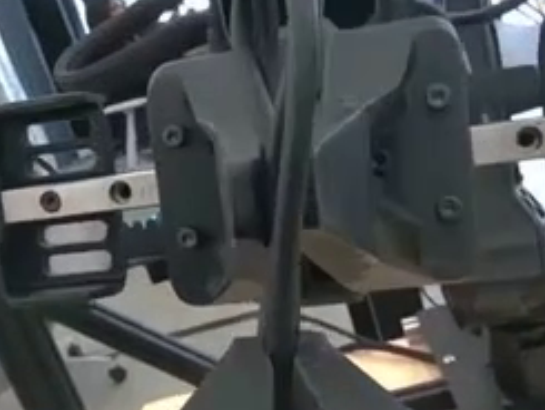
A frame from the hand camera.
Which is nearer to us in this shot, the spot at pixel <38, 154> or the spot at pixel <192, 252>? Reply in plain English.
Of the spot at pixel <38, 154> and the spot at pixel <192, 252>, the one in front from the camera's view is the spot at pixel <192, 252>.

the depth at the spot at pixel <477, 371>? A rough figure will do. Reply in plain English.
The depth of the spot at pixel <477, 371> is 0.61 m.

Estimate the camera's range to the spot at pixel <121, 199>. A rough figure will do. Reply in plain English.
From the viewpoint of this photo, the spot at pixel <121, 199> is 0.19 m away.

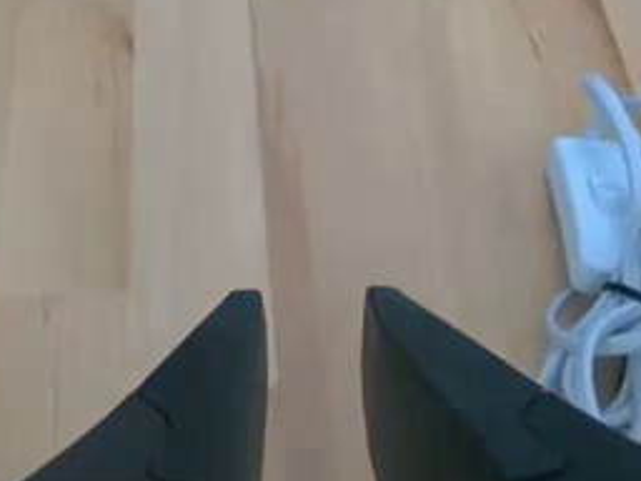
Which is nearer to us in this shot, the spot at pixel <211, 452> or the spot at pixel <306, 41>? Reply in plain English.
Of the spot at pixel <211, 452> and the spot at pixel <306, 41>, the one in front from the camera's view is the spot at pixel <211, 452>.

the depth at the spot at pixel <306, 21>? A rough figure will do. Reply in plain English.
The depth of the spot at pixel <306, 21> is 0.32 m.

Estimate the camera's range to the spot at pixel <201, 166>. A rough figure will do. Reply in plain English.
From the viewpoint of this photo, the spot at pixel <201, 166> is 0.28 m away.

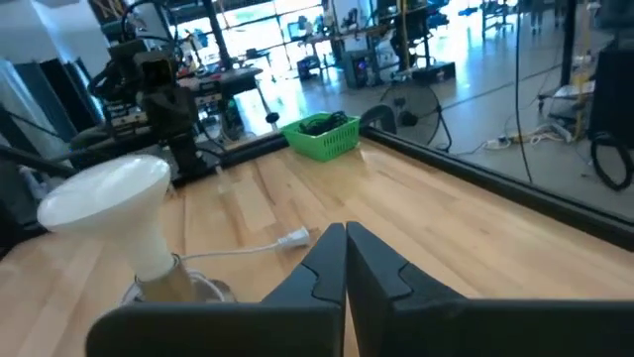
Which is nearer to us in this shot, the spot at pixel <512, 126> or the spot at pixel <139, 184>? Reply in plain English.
Of the spot at pixel <512, 126> and the spot at pixel <139, 184>, the one in front from the camera's view is the spot at pixel <139, 184>.

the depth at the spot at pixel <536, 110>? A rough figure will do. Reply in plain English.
The depth of the spot at pixel <536, 110> is 2.76 m.

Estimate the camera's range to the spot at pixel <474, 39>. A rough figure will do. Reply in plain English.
From the viewpoint of this photo, the spot at pixel <474, 39> is 5.21 m away.

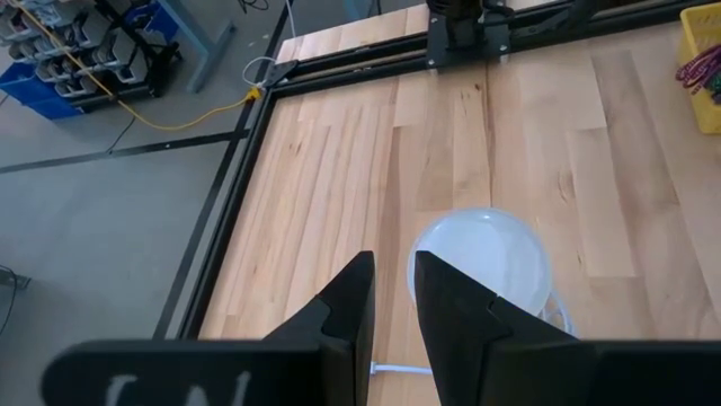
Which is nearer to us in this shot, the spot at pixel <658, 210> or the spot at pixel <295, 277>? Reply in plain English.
Of the spot at pixel <658, 210> and the spot at pixel <295, 277>, the one in front from the camera's view is the spot at pixel <658, 210>.

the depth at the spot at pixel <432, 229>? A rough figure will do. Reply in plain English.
The depth of the spot at pixel <432, 229> is 0.27 m.

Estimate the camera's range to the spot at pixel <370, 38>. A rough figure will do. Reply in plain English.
From the viewpoint of this photo, the spot at pixel <370, 38> is 0.69 m away.

